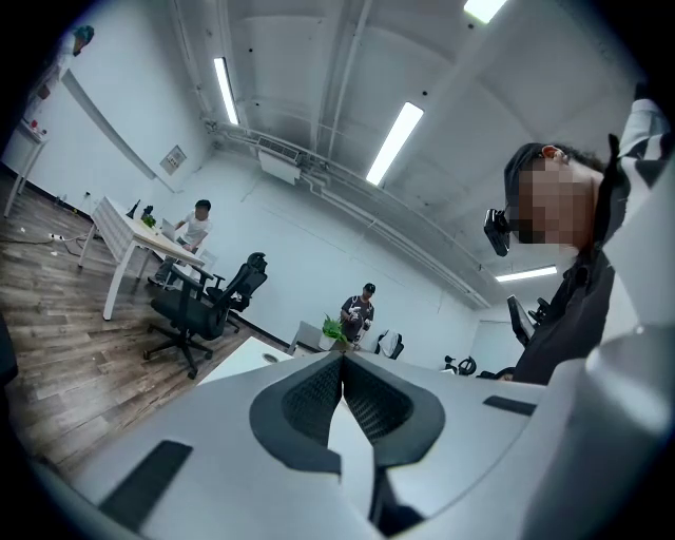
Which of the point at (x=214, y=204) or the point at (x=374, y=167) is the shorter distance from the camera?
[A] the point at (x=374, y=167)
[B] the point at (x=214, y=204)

A

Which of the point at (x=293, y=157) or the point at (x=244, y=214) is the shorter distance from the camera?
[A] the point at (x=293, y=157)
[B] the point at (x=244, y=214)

A

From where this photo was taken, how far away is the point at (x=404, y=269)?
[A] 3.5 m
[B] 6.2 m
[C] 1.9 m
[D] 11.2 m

A

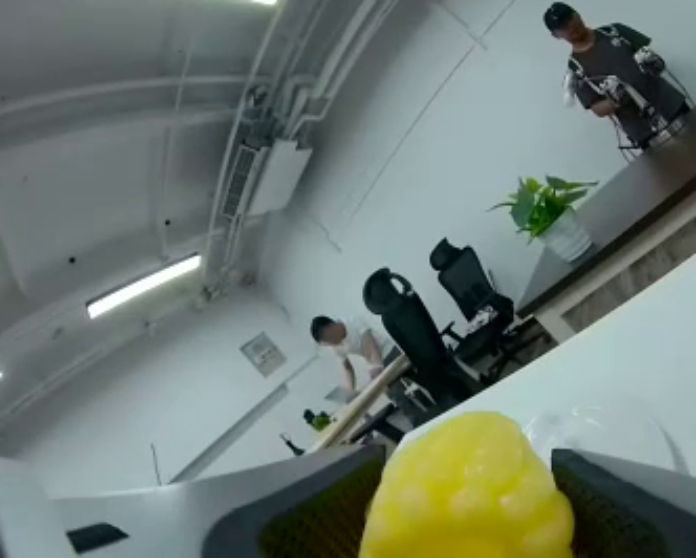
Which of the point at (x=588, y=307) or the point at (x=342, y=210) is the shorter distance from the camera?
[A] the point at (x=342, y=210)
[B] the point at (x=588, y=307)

B

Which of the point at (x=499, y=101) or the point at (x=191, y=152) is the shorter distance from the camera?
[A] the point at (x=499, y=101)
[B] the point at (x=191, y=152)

A

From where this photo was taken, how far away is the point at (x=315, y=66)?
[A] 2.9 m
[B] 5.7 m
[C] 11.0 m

A

